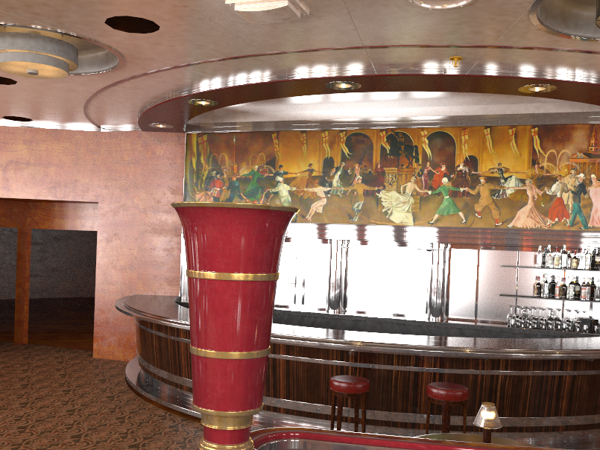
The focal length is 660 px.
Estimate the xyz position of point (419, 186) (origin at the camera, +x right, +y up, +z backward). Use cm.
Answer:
(161, 51, -901)

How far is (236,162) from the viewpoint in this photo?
389 inches

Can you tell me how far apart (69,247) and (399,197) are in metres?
14.3

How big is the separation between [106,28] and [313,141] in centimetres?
449

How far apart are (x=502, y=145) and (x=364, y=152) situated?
1.82 metres

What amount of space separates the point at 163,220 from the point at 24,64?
436 cm

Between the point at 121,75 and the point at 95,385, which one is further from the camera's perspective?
the point at 95,385

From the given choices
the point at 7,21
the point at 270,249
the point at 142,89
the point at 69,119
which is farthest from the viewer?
the point at 69,119

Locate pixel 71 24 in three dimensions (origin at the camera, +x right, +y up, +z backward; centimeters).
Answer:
(-184, 161, -533)

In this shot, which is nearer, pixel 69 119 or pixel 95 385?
pixel 95 385

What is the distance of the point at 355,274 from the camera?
31.0ft

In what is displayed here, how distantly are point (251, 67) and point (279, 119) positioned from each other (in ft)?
10.4

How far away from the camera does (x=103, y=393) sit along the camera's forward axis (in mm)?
7925

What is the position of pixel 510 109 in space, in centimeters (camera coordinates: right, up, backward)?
(268, 148, -862)

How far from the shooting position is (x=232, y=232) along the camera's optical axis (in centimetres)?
185

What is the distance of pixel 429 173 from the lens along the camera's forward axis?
353 inches

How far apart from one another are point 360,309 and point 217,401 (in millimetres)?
7626

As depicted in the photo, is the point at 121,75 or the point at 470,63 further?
the point at 121,75

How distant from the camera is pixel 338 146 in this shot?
9.40 m

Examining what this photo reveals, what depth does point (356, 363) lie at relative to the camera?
619cm

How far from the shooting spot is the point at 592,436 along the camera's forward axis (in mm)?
6498

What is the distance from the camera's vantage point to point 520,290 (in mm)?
8737

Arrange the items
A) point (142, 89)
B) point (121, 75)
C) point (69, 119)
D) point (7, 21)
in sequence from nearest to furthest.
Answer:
1. point (7, 21)
2. point (121, 75)
3. point (142, 89)
4. point (69, 119)
